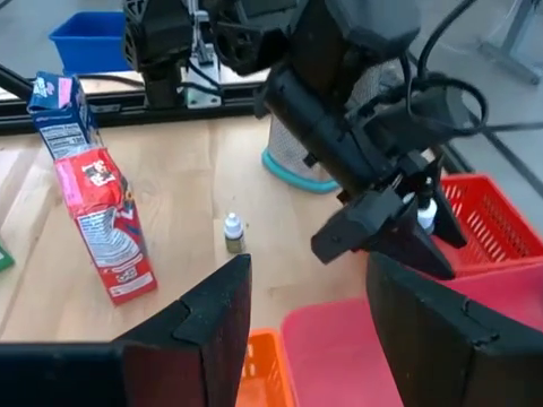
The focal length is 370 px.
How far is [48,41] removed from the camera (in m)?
2.598

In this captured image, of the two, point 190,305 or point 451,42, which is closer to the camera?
point 190,305

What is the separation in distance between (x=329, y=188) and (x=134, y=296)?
24.3cm

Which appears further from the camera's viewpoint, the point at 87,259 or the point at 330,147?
the point at 87,259

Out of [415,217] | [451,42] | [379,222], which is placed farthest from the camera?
[451,42]

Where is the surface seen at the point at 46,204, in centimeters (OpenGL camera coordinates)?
(-26.4, -0.1, -42.8)

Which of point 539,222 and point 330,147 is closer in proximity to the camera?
point 330,147

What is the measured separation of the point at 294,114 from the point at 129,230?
160mm

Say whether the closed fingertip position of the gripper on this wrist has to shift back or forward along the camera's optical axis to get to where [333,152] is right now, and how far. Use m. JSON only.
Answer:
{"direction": "forward", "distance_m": 0.166}

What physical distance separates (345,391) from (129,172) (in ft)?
1.167

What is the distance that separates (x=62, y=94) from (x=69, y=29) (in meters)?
2.152

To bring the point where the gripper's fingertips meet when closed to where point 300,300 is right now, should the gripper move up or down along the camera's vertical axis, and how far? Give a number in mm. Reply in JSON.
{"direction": "down", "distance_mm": 70}

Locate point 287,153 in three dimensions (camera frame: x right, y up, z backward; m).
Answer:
(0.020, 0.060, -0.438)

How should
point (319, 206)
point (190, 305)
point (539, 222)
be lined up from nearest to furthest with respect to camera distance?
point (190, 305)
point (319, 206)
point (539, 222)

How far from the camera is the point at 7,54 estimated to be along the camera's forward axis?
2.444m

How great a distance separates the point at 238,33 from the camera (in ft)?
0.900

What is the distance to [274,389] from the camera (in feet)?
0.875

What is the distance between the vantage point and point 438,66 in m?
2.534

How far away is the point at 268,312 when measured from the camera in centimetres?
32.9

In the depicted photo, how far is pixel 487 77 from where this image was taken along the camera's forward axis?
94.79 inches

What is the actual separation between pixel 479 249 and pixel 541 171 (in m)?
1.743

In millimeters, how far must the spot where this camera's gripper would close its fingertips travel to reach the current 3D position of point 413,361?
40

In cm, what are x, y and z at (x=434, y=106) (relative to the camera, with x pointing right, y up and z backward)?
(10.9, 6.4, -24.2)

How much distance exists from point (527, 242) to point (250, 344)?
10.26 inches

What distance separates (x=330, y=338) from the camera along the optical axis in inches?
11.58

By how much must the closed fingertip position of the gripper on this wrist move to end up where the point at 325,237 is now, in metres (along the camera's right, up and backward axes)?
(0.025, -0.004, -0.133)

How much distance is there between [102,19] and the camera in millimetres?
2116
